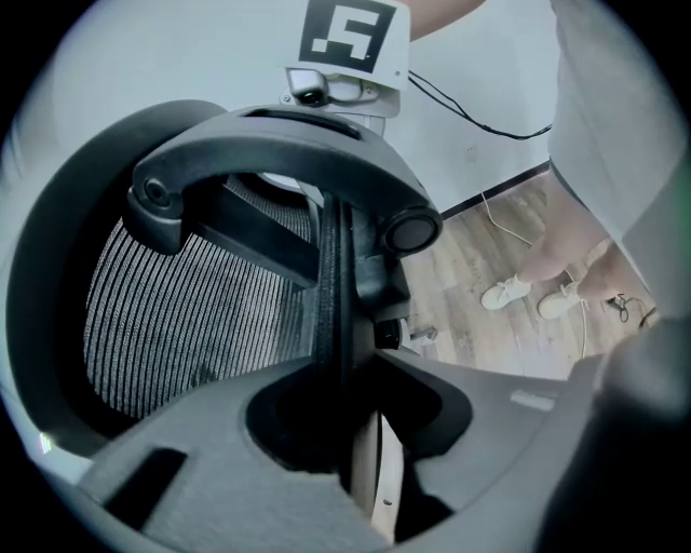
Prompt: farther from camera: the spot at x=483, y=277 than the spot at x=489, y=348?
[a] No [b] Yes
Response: b

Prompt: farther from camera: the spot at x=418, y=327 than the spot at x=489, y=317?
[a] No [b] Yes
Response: b

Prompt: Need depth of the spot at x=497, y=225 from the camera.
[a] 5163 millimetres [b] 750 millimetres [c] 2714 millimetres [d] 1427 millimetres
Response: b

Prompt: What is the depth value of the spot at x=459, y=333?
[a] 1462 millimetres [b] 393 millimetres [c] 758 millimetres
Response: c

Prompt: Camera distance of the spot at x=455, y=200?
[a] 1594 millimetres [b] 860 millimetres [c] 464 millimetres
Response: b

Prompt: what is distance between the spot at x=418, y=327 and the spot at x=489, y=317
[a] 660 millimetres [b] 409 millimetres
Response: b

